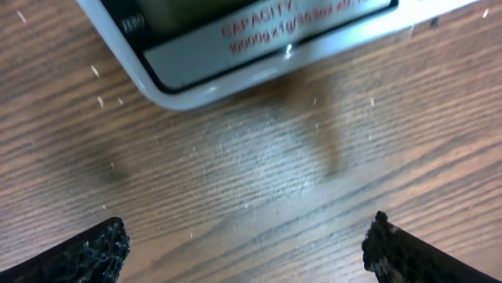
gripper aim correction toward the scale at x=198, y=48	1.3 centimeters left; 6.5 centimeters up
